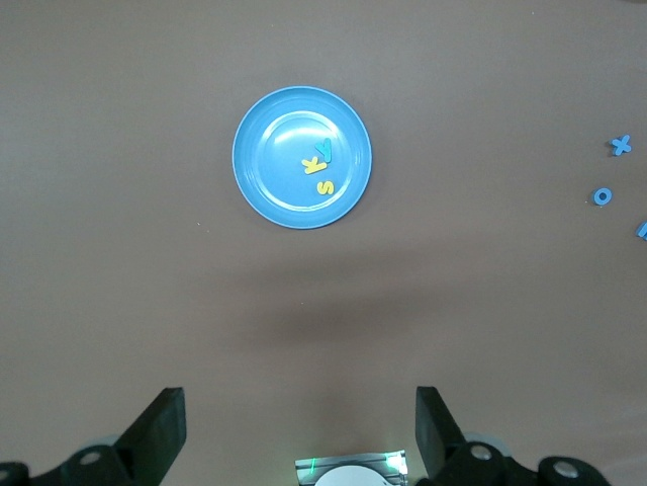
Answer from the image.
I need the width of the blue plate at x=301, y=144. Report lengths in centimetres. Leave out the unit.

19.6

